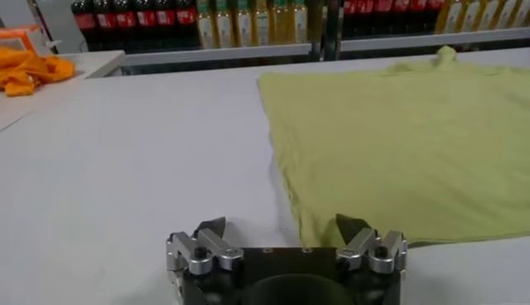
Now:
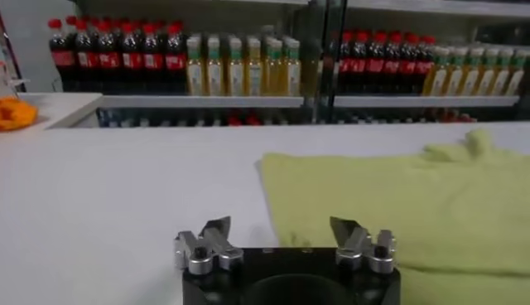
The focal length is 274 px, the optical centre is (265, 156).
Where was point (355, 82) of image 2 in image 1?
[363, 24]
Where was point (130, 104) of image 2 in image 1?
[149, 61]
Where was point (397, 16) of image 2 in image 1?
out of view
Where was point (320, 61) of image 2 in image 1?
[325, 6]
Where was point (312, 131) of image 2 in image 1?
[309, 67]
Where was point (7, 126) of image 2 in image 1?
[55, 78]
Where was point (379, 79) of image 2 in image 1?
[388, 18]
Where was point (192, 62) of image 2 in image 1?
[202, 16]
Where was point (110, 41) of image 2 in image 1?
[124, 1]
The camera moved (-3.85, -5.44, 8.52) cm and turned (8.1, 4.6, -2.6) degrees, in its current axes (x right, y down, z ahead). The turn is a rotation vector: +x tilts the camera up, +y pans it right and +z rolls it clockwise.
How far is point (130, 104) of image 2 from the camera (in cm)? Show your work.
In image 1: (149, 61)
Lens distortion: small
Without the rotation = (149, 61) rotated by (-8.1, -4.6, 2.6) degrees = (131, 94)
Shift in y = 94 − 104 = -10 px
Pixels from centre = 94 − 156 = -62 px
Depth = (focal length × move down − pixels from centre × move ahead) ÷ shift = (274 × (-5.44) − (-62) × 8.52) ÷ (-10) = (-1490.56 − (-528.24)) ÷ (-10) = -962.32 ÷ (-10) = 96.2 cm
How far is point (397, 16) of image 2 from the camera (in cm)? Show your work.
In image 1: out of view, so can't triangulate
Estimated depth ≈ 126.4 cm
